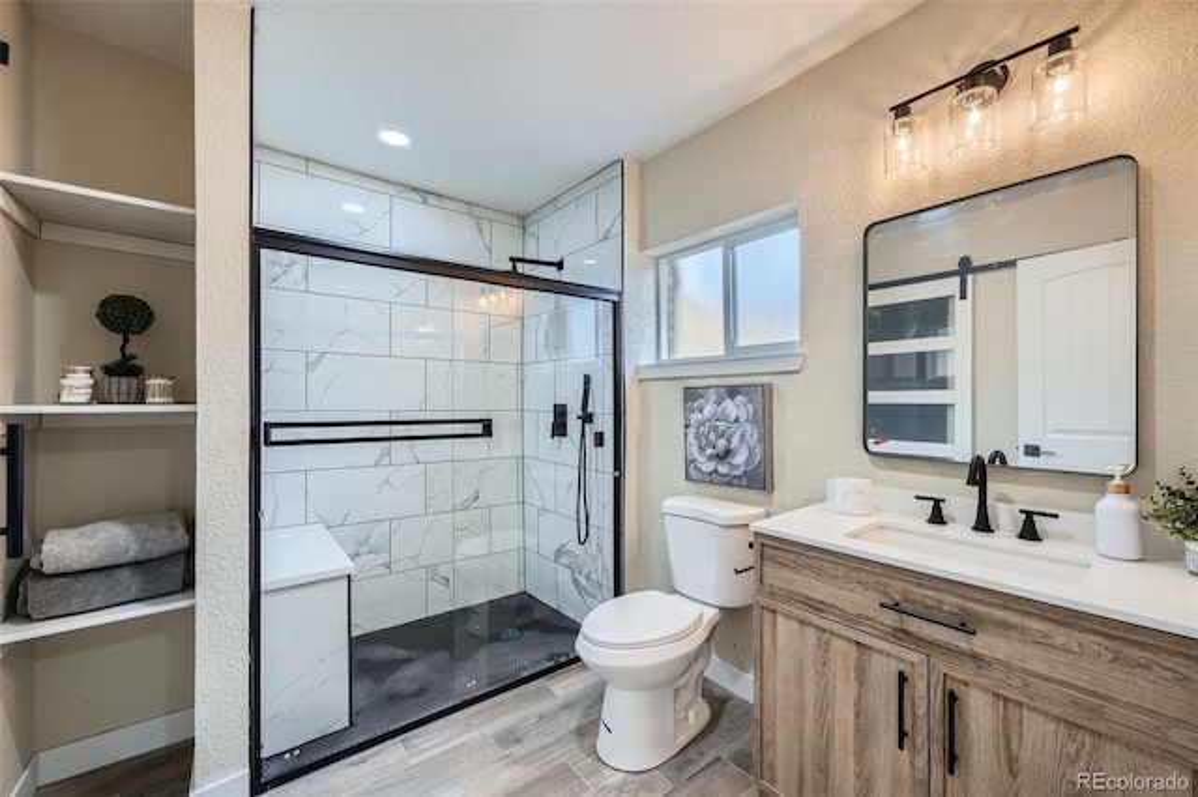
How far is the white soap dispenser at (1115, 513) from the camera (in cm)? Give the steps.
Edges: (1116, 465), (1118, 560)
Real size ~ 22.4 cm
Apparent size = sqrt((1118 - 1116)**2 + (560 - 465)**2) = 95 px
Focal length ~ 510 px
Distance from the camera = focal length * real size / apparent size = 510 * 22.4 / 95 = 120.3 cm
